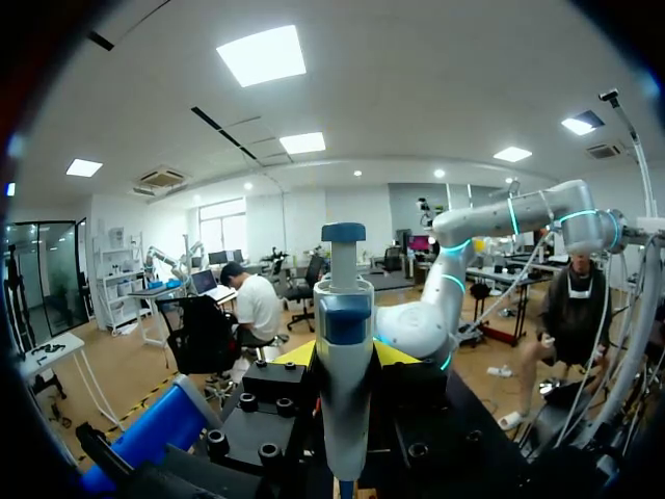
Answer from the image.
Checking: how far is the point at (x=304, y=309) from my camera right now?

About 3.18 meters from the camera.

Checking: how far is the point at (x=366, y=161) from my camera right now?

About 3.64 meters from the camera.

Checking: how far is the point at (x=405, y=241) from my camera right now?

About 5.13 meters from the camera.

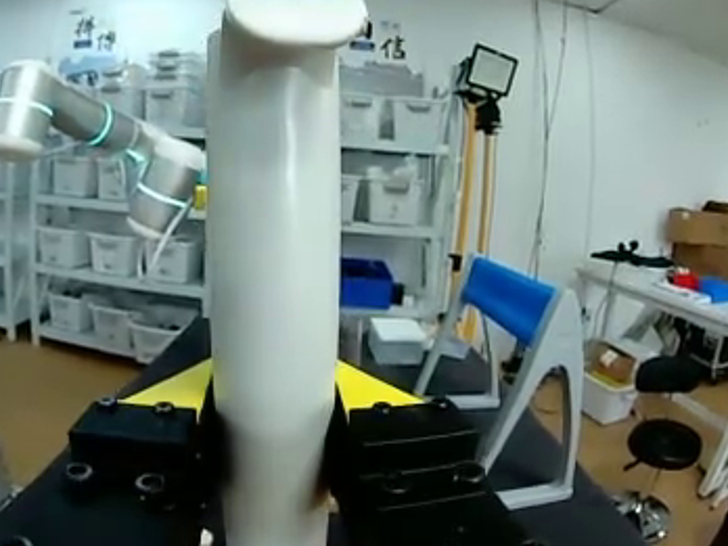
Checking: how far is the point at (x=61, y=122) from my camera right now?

About 0.67 meters from the camera.

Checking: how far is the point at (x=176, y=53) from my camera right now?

About 1.94 meters from the camera.

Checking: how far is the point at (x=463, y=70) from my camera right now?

About 1.87 meters from the camera.

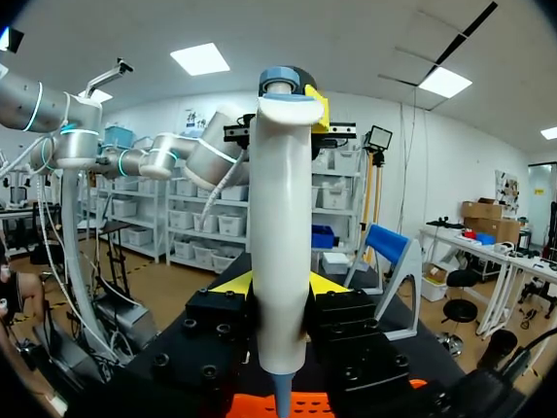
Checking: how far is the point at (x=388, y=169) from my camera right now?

About 2.55 meters from the camera.

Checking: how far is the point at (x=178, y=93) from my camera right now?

About 2.74 meters from the camera.

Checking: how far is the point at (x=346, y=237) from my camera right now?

About 2.66 meters from the camera.

